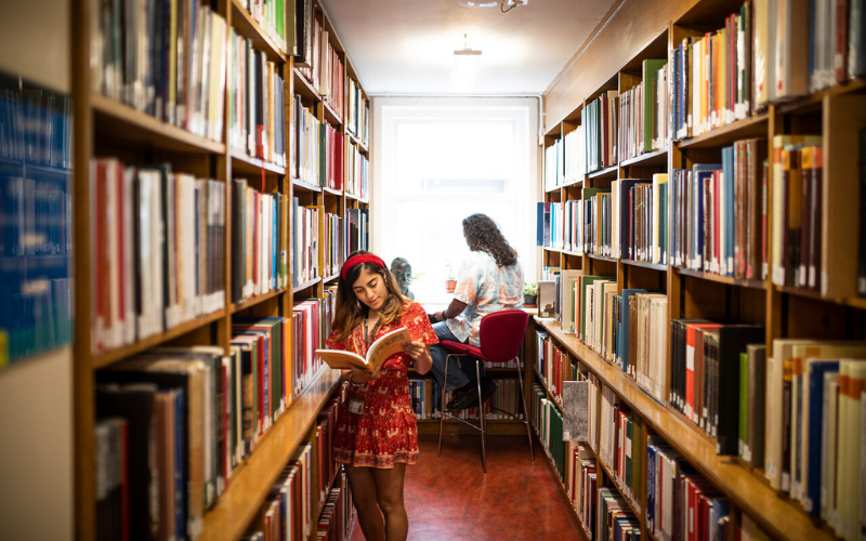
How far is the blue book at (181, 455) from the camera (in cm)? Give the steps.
Opposite edges: (180, 388), (181, 539)
Physical size ≈ 28.6 cm
Apparent size = √((181 − 180)² + (539 − 388)²) = 151 px
Focal length ≈ 580 px
Depth = focal length × physical size ÷ apparent size = 580 × 28.6 ÷ 151 = 109.9 cm
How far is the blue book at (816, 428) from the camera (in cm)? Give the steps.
Opposite edges: (824, 360), (818, 516)
Physical size ≈ 33.7 cm
Apparent size = √((824 − 818)² + (516 − 360)²) = 156 px
Depth = focal length × physical size ÷ apparent size = 580 × 33.7 ÷ 156 = 125.3 cm
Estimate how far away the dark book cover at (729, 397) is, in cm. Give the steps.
Opposite edges: (738, 324), (735, 454)
Physical size ≈ 35.5 cm
Apparent size = √((738 − 735)² + (454 − 324)²) = 130 px
Depth = focal length × physical size ÷ apparent size = 580 × 35.5 ÷ 130 = 158.4 cm
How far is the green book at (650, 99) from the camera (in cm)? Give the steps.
Opposite edges: (655, 58), (643, 151)
Physical size ≈ 37.9 cm
Apparent size = √((655 − 643)² + (151 − 58)²) = 94 px
Depth = focal length × physical size ÷ apparent size = 580 × 37.9 ÷ 94 = 233.9 cm
